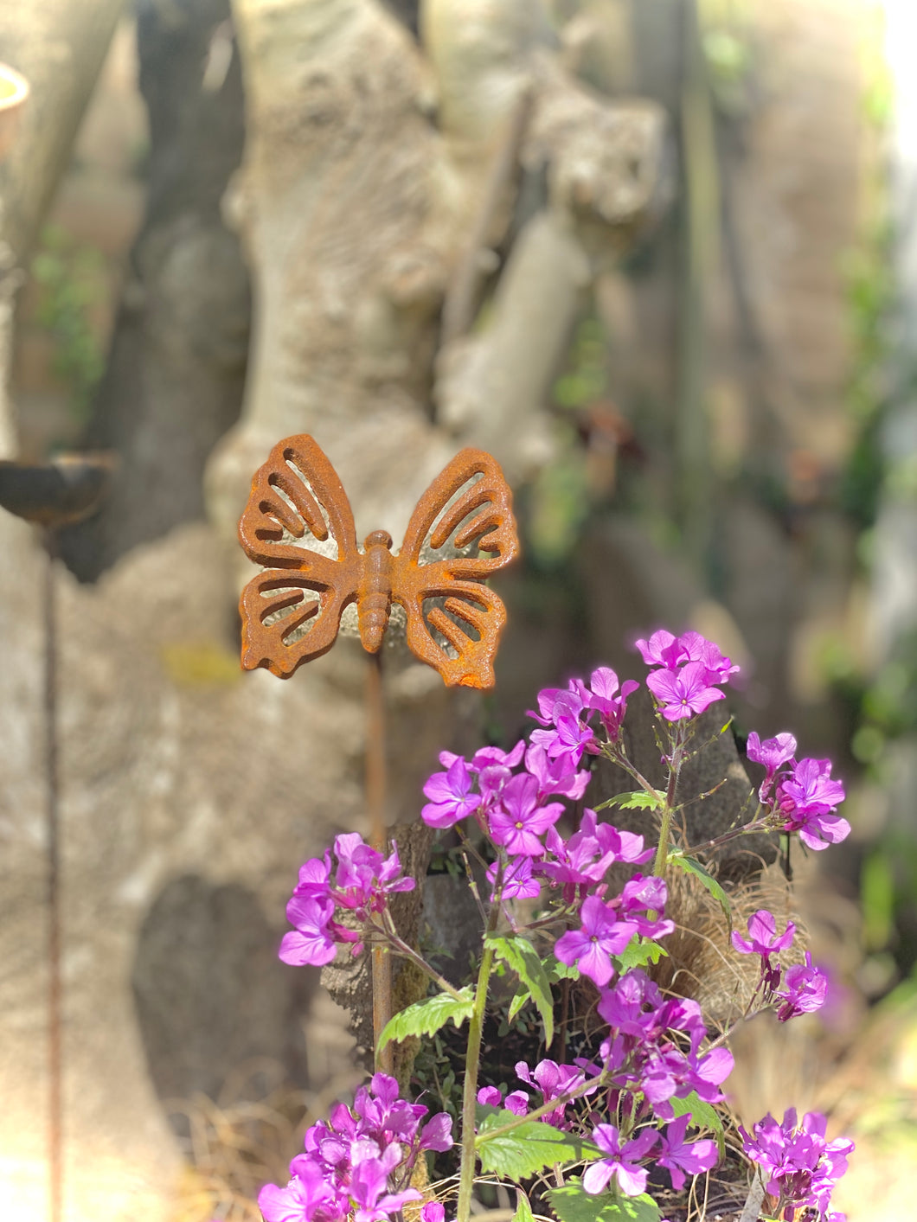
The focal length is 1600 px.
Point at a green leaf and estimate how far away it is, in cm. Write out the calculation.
Position in the image: (527, 974)
Opposite edges: (494, 934), (553, 1038)
Apparent span = √((553 − 494)² + (1038 − 934)²) = 120 px
Actual span ≈ 3.7 cm
Distance = focal length × actual span / apparent span = 1600 × 3.7 / 120 = 49.3 cm
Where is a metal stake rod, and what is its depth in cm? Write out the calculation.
Position in the image: (377, 843)
Opposite edges: (377, 653), (381, 1071)
Apparent span = √((381 − 377)² + (1071 − 653)²) = 418 px
Actual span ≈ 15.0 cm
Distance = focal length × actual span / apparent span = 1600 × 15.0 / 418 = 57.4 cm
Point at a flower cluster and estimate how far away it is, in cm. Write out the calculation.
Position in the image: (531, 820)
Opposite edges: (440, 762), (650, 905)
Apparent span = √((650 − 440)² + (905 − 762)²) = 254 px
Actual span ≈ 8.2 cm
Distance = focal length × actual span / apparent span = 1600 × 8.2 / 254 = 51.7 cm
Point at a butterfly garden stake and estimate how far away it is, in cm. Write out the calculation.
Position in the image: (375, 580)
Opposite edges: (312, 438), (390, 1070)
Apparent span = √((390 − 312)² + (1070 − 438)²) = 637 px
Actual span ≈ 22.2 cm
Distance = focal length × actual span / apparent span = 1600 × 22.2 / 637 = 55.8 cm
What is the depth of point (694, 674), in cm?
53.8
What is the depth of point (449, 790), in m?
0.521
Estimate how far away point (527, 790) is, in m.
0.507
